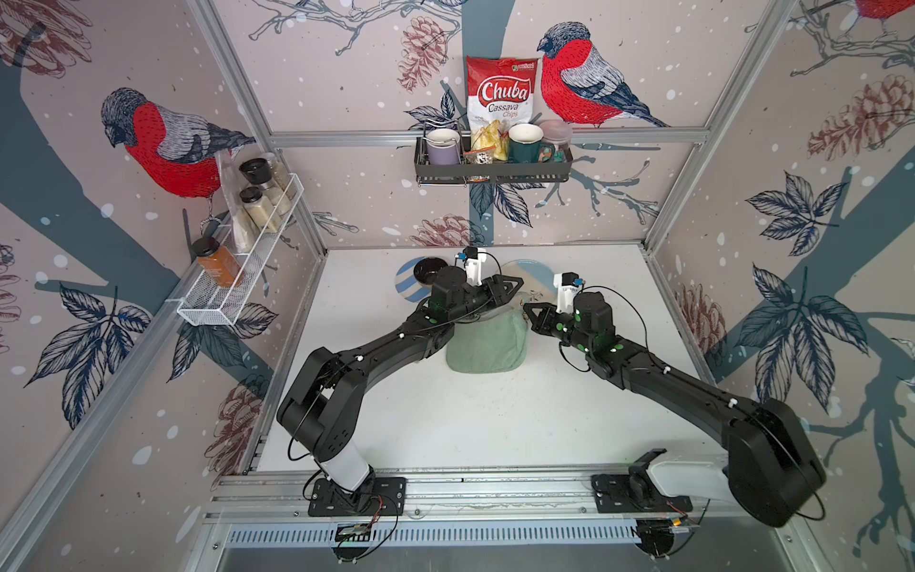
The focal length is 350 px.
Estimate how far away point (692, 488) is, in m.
0.554
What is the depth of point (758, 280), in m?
0.816
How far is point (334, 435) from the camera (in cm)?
45.6
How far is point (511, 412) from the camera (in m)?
0.867
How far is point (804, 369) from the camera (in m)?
0.712
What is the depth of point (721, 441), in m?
0.460
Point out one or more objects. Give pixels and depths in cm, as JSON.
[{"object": "green mug", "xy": [526, 142], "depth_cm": 81.3}, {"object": "pink lidded jar", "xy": [557, 133], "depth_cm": 86.0}]
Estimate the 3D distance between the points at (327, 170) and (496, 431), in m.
0.886
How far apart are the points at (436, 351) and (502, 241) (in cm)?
68.5
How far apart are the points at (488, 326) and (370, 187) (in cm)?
59.4
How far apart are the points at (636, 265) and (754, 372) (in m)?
0.465
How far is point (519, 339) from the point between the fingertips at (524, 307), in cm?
8.4
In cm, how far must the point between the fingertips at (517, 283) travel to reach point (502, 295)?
8.7
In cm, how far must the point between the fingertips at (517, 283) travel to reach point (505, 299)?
8.8
